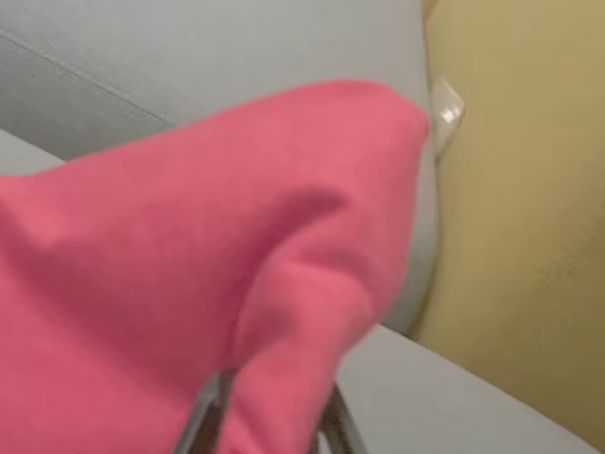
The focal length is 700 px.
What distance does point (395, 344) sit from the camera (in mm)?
428

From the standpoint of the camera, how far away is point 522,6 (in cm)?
91.2

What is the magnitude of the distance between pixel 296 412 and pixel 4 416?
4.8cm

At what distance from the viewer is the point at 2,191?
0.12m

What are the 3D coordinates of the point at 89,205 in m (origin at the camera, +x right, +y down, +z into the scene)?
(-0.036, -0.003, 0.116)

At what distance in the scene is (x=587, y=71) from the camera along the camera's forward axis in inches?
24.54

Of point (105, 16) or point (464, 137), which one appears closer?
point (105, 16)

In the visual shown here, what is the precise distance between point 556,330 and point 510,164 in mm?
182

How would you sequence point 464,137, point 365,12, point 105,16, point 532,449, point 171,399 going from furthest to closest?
point 365,12
point 464,137
point 105,16
point 532,449
point 171,399

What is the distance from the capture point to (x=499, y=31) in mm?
941

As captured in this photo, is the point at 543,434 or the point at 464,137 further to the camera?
the point at 464,137

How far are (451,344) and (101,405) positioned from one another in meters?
0.53

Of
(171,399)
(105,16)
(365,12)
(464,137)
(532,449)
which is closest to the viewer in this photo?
(171,399)

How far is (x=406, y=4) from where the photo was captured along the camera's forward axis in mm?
1241

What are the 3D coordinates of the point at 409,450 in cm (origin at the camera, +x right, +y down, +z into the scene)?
(5.2, 10.8, 32.8)

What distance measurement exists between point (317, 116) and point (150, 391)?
53mm

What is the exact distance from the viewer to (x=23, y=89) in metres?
0.54

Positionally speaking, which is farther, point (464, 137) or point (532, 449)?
point (464, 137)

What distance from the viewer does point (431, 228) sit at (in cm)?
66.3

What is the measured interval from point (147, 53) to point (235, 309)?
52.6 centimetres

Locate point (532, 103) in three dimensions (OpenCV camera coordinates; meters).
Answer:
(0.215, -0.113, 0.693)

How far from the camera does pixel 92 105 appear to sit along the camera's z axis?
0.55 meters

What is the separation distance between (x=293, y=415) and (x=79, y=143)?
0.51m
